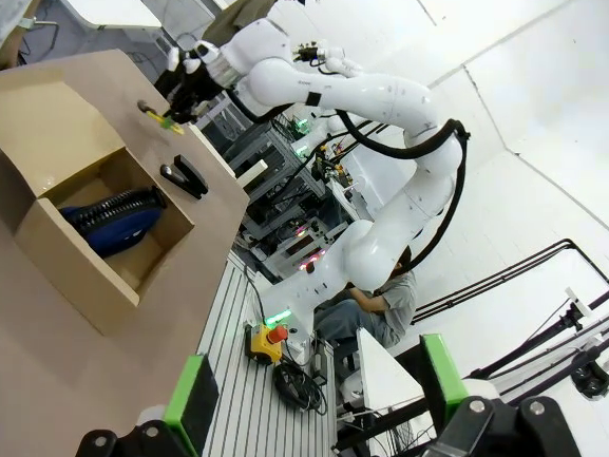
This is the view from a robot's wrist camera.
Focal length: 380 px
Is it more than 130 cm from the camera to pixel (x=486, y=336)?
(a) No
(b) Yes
(b)
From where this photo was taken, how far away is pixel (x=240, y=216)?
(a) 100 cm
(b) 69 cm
(a)
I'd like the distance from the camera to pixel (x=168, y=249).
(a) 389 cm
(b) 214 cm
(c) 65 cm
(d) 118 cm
(c)
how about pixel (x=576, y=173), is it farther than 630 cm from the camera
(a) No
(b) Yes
(a)
